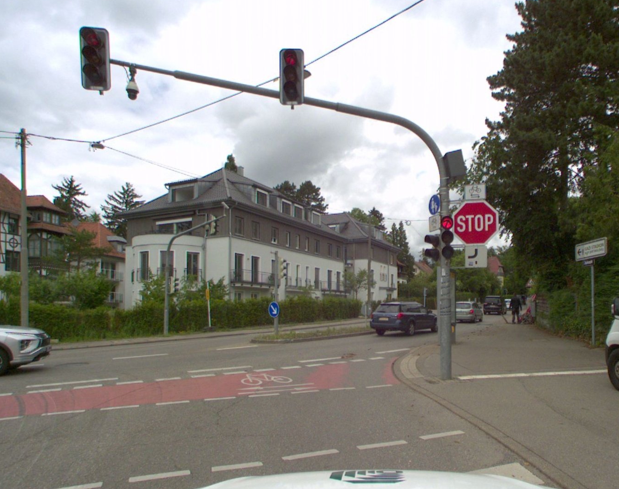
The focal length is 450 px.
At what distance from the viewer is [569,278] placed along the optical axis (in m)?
17.8

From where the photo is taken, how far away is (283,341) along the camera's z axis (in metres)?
16.7

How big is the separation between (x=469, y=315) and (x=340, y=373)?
2121cm

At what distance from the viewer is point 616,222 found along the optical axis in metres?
12.4

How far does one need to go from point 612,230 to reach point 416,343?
7.17 meters

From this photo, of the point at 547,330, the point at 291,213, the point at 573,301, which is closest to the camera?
the point at 573,301

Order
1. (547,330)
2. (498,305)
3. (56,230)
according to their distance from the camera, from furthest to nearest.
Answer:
1. (56,230)
2. (498,305)
3. (547,330)

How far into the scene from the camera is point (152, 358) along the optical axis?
44.0 ft

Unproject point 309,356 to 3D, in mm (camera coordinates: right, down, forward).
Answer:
(57, 3156, 12586)

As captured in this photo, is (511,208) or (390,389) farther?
(511,208)

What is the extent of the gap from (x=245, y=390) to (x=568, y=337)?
1236 centimetres

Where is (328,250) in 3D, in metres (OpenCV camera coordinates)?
(2.48, 0.76, 51.69)

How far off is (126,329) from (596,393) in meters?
24.0

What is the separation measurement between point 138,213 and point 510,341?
3559 cm

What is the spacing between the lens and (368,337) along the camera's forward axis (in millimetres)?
18899

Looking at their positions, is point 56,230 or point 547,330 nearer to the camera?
point 547,330

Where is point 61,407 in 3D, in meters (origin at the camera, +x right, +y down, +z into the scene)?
(-3.66, 2.43, 6.91)

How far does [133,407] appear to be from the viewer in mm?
6664

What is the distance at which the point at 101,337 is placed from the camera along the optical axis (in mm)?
24437

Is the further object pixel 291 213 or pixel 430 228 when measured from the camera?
pixel 291 213

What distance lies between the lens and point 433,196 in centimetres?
932

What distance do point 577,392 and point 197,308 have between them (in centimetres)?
2429

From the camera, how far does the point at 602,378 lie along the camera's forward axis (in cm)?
773
